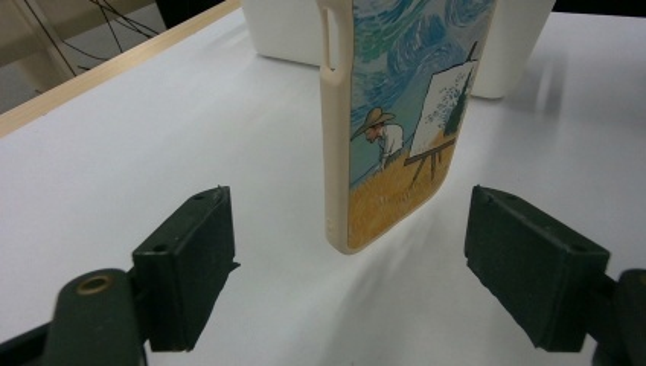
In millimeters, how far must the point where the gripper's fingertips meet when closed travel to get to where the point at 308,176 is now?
133

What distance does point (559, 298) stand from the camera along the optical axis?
0.068 m

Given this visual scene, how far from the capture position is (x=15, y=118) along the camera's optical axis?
14.06 inches

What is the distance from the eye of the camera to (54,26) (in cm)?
132.5

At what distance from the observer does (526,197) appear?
0.709ft

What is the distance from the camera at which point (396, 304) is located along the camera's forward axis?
0.571 feet

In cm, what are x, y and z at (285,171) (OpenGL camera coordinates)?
(-2.8, 0.9, -24.9)

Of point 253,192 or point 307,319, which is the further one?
point 253,192

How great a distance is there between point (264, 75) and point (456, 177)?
226mm

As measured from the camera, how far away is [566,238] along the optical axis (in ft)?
0.227

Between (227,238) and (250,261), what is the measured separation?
0.364 feet

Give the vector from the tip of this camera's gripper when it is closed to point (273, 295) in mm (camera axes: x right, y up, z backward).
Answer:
(-37, -54, -68)

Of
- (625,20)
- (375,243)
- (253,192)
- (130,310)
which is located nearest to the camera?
(130,310)

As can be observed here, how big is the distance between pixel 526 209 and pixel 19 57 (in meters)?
1.787

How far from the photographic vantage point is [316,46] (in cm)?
32.7

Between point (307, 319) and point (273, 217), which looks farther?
point (273, 217)

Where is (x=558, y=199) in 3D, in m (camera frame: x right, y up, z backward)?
(0.153, -0.010, -0.214)

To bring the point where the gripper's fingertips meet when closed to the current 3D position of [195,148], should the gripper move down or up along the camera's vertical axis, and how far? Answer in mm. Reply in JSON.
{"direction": "up", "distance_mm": 36}

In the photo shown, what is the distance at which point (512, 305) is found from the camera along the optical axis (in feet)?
0.269

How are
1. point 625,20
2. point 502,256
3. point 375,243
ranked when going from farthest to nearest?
point 625,20
point 375,243
point 502,256

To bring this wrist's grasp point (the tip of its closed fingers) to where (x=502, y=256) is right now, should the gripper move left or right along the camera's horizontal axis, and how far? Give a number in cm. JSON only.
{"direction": "right", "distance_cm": 3.7}

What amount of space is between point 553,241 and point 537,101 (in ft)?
0.894

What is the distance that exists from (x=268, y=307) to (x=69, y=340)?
0.136 metres

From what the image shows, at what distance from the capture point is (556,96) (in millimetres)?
291

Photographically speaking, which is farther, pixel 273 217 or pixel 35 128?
pixel 35 128

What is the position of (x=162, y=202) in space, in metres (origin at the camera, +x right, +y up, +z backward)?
(-0.114, -0.013, -0.234)
